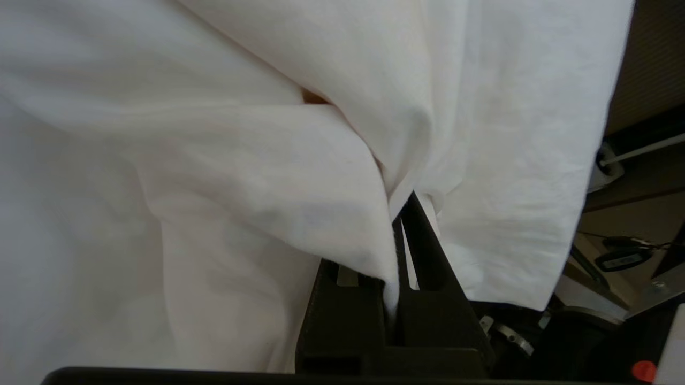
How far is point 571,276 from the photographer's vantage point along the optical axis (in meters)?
0.59

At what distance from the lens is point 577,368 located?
0.40 m
